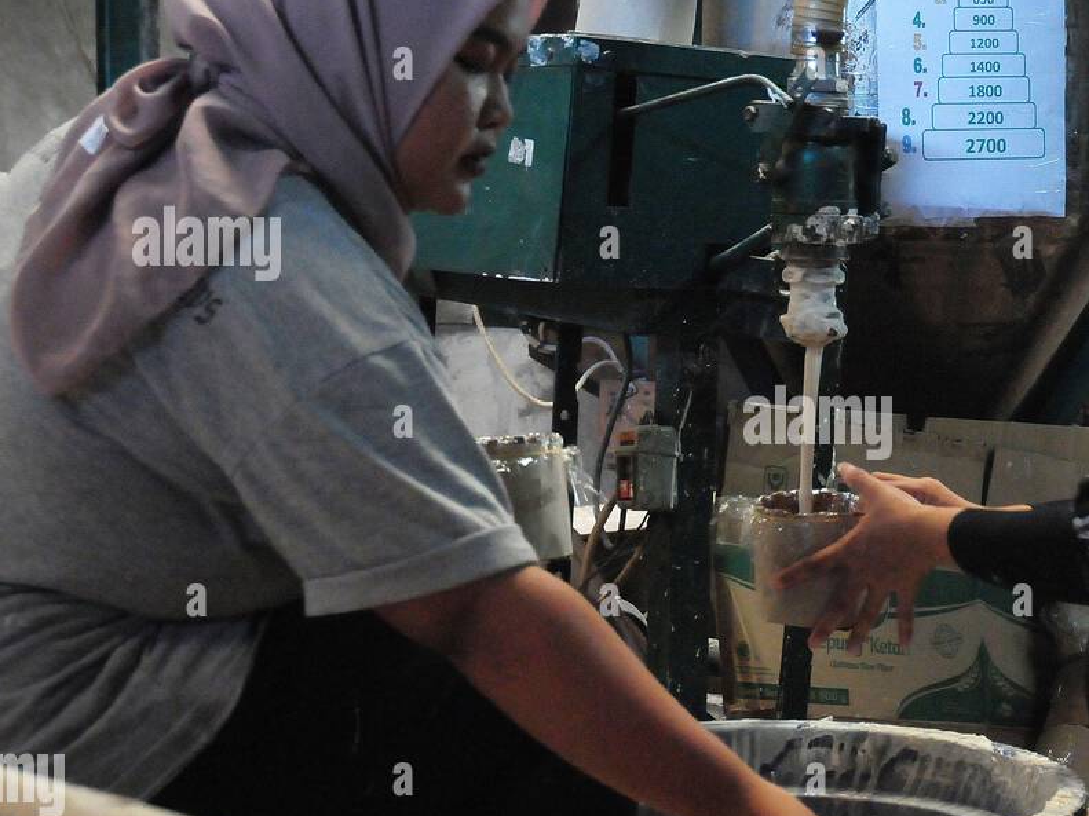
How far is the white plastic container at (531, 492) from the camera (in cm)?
283.8
